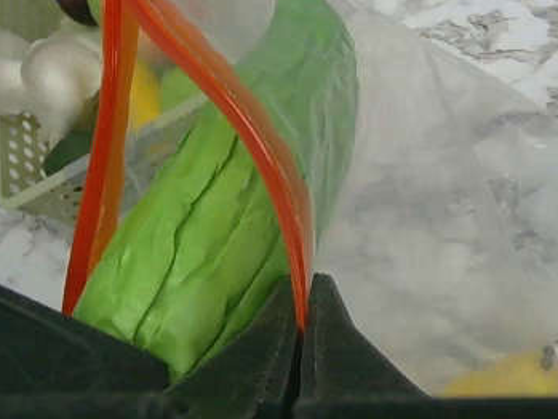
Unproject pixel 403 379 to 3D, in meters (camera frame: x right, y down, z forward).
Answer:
(0.017, 0.023, 0.085)

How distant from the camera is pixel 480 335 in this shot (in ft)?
1.211

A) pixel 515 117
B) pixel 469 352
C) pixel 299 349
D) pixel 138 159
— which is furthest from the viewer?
pixel 138 159

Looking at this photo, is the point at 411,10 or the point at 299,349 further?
the point at 411,10

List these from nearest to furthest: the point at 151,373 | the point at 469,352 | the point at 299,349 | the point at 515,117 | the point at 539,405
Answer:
the point at 539,405 → the point at 299,349 → the point at 151,373 → the point at 469,352 → the point at 515,117

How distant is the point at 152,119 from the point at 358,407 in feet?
1.564

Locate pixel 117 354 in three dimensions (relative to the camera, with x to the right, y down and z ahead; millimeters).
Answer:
(-32, 29, 127)

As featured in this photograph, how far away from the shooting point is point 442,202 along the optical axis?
413 millimetres

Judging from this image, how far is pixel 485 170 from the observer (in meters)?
0.407

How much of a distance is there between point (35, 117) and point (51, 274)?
0.436ft

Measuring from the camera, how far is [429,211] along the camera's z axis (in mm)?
414

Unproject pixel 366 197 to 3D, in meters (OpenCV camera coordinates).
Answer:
(0.062, -0.008, 0.437)

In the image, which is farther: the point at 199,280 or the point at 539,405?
the point at 199,280

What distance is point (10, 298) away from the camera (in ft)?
0.425

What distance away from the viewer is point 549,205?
37.9 centimetres

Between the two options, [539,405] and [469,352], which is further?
[469,352]

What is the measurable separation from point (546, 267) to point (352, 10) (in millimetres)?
260

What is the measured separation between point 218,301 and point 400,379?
57 mm

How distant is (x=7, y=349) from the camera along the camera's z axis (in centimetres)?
12.4

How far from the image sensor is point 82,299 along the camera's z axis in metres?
0.145

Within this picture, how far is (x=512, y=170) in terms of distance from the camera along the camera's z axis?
1.308 feet

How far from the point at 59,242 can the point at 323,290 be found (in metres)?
0.475

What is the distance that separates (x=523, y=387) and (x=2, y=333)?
28.7cm
